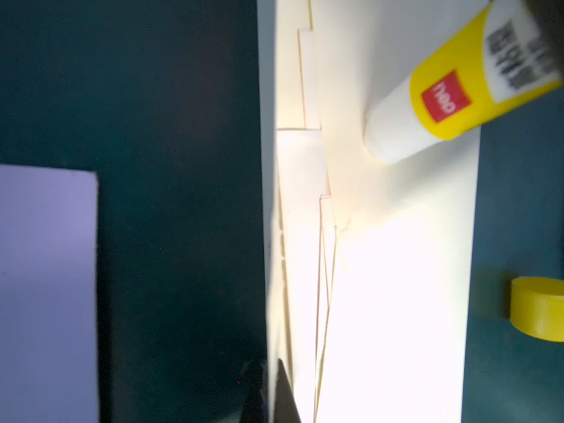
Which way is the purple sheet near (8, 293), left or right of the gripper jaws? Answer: left
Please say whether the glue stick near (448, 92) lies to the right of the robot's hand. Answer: yes
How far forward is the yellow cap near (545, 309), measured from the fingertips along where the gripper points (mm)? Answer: 28 mm
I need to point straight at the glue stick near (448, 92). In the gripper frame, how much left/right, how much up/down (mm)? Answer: 52 mm to the right, then 89 mm up
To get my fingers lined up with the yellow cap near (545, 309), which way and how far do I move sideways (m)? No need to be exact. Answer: 0.14 m to the right
